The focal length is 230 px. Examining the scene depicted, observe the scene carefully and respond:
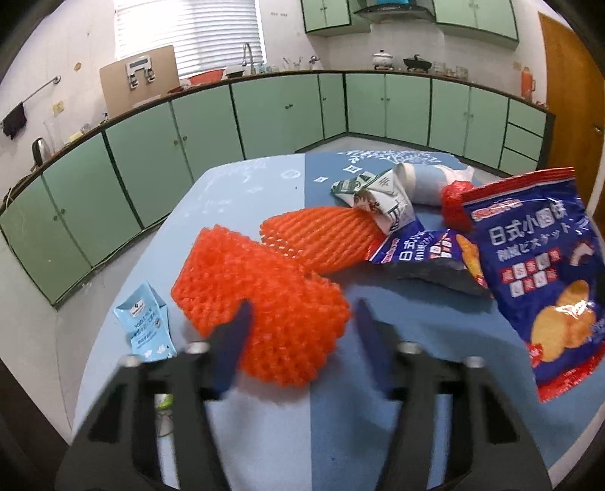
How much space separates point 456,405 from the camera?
0.052 meters

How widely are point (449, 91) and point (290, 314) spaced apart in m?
2.290

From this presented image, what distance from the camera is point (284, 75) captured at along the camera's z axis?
1.504 meters

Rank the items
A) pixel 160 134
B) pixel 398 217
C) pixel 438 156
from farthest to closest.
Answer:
1. pixel 160 134
2. pixel 438 156
3. pixel 398 217

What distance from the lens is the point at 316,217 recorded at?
0.196 m

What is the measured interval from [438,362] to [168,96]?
157.7 cm

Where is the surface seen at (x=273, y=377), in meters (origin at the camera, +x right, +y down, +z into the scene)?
(-0.017, 0.071, 0.113)

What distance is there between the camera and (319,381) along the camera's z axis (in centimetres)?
13.4

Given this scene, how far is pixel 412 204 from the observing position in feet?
0.917

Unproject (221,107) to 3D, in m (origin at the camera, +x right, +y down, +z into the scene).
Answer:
(-0.558, -0.945, 1.285)

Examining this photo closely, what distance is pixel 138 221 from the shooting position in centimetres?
118.8

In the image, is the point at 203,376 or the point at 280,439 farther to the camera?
the point at 280,439

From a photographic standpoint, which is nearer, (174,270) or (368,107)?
(174,270)

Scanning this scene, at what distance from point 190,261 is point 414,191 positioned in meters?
0.249

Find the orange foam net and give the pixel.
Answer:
(261, 298)

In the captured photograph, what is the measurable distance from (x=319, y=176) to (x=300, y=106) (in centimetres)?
180.2

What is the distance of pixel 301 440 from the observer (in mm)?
104

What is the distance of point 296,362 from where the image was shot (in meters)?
0.113
